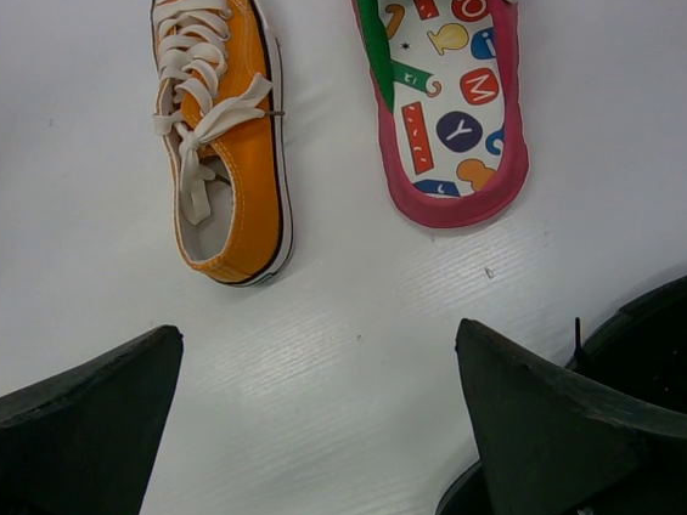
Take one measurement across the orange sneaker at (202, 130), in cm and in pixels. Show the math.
Actual size ~ 7.3 cm
Opposite edges: (159, 134), (274, 126)
Size in the image = sqrt((274 - 159)**2 + (134 - 126)**2) = 115 px
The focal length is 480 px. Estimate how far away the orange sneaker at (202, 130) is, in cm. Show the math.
Distance = focal length * actual size / size in the image = 480 * 7.3 / 115 = 30.5 cm
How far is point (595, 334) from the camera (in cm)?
27.0
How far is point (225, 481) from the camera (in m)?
0.32
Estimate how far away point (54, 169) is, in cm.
38.5
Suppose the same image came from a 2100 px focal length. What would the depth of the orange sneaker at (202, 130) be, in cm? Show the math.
Distance = focal length * actual size / size in the image = 2100 * 7.3 / 115 = 133.3 cm
